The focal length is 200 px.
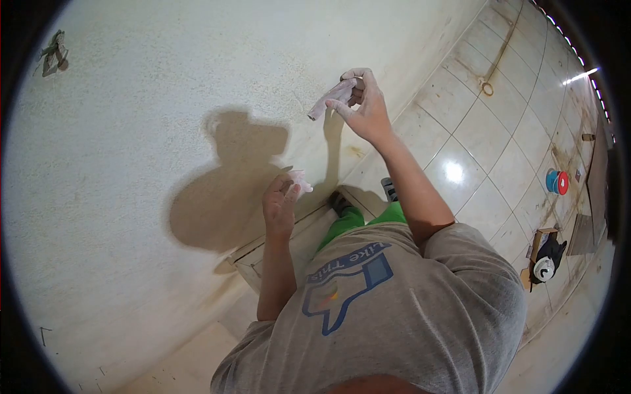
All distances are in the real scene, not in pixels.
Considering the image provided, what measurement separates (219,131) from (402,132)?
4.042 ft

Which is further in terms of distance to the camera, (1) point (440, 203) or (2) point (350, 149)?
(2) point (350, 149)

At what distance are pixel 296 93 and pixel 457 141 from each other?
1.265 meters

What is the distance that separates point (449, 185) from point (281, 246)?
124.7cm

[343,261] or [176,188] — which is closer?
[176,188]

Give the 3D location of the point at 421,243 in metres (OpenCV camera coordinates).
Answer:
(0.217, 0.098, 0.355)

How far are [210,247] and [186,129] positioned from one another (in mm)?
326

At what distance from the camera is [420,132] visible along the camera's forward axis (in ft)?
3.728

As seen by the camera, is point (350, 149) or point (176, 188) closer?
point (176, 188)

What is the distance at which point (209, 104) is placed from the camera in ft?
0.550

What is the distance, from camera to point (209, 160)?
0.226 m

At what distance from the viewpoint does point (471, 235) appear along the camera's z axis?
275mm

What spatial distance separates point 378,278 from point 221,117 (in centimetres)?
30.1

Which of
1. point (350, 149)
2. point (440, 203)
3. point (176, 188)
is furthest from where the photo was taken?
point (350, 149)

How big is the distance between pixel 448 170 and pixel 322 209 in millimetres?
894

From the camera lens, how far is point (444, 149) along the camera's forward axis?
1.107m

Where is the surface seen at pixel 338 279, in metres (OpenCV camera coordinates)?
(0.044, 0.149, 0.329)

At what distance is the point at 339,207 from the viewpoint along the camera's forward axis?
1368mm

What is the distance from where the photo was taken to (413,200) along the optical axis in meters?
0.341

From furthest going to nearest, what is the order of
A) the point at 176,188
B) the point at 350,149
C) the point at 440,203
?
the point at 350,149 > the point at 440,203 > the point at 176,188

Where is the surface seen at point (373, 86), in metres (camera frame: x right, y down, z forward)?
(0.098, -0.174, 0.283)

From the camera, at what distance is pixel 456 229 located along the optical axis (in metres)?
0.308

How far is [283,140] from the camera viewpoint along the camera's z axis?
0.350 meters
